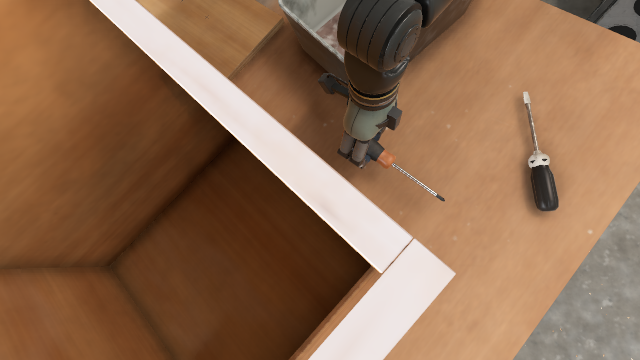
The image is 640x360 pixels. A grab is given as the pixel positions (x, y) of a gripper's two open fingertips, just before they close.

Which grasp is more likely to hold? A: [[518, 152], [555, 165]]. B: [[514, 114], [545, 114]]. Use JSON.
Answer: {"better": "A", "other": "off_balance"}

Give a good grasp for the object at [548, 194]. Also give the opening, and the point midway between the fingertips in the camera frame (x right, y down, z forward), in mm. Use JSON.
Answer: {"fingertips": [[518, 163], [552, 164]], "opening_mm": 50, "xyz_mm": [364, -28, 494]}

